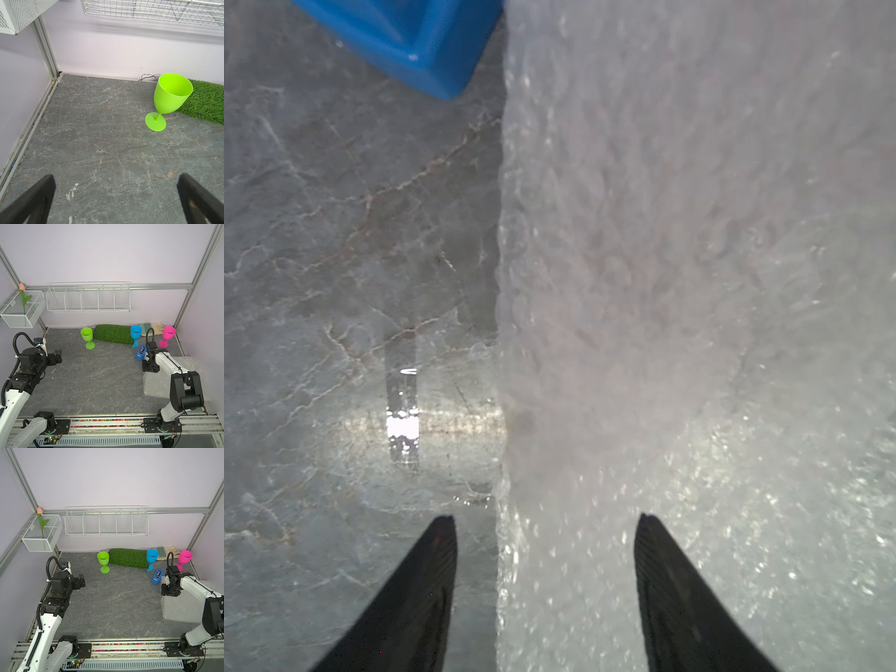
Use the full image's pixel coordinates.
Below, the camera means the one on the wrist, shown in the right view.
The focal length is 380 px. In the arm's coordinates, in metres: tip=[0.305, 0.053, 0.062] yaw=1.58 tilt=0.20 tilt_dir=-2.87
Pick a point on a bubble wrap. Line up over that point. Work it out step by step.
Bubble wrap: at (759, 290)
Where the gripper would land: (551, 434)
Error right in the picture ≈ 0.065 m
Error up in the picture ≈ 0.052 m
Picture right, in the arm's axes = (cos(yaw), sin(yaw)) = (cos(1.58), sin(1.58)) = (-0.009, 1.000)
Picture up, in the arm's axes = (-sin(yaw), cos(yaw)) = (-1.000, -0.009)
Move = error right × picture right + error up × picture up = 0.065 × (-0.009, 1.000) + 0.052 × (-1.000, -0.009) = (-0.053, 0.065) m
Target = tip + move = (0.305, 0.053) + (-0.053, 0.065) = (0.252, 0.118) m
Distance to move = √((-0.053)² + 0.065²) = 0.084 m
Lined up before the move (within 0.02 m)? 0.084 ≥ 0.02, so no
